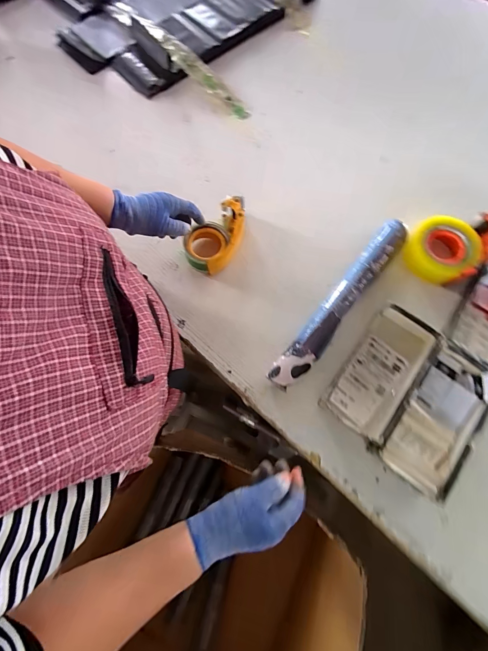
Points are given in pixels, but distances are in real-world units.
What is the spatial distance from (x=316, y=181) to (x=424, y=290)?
0.320m

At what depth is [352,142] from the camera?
70.9cm

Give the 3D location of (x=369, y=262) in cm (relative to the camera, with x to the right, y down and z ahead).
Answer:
(22.8, -11.7, 58.3)

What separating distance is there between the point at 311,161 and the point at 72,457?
71.7cm

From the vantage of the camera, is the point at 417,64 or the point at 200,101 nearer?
the point at 200,101

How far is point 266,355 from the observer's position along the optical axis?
589mm

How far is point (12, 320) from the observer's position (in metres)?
0.213

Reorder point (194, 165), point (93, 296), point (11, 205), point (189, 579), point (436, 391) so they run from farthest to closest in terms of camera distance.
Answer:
point (194, 165) → point (436, 391) → point (189, 579) → point (93, 296) → point (11, 205)

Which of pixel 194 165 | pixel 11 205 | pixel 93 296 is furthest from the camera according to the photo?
pixel 194 165

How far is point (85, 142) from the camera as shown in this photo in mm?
676

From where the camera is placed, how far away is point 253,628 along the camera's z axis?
1226 mm

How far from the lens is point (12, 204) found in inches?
8.90

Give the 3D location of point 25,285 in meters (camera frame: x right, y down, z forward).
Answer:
(-0.153, -0.029, 0.222)

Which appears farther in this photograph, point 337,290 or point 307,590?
point 307,590

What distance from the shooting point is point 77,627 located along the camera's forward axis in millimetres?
332

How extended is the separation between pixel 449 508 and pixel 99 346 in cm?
57.4

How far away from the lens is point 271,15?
0.763 meters

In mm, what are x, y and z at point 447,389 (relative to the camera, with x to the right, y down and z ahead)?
(331, 100, 541)

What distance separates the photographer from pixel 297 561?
1403 mm

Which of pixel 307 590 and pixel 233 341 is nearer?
pixel 233 341

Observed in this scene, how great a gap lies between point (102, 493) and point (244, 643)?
132.0cm

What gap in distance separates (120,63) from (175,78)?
0.135 metres

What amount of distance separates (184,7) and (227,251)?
2.208ft
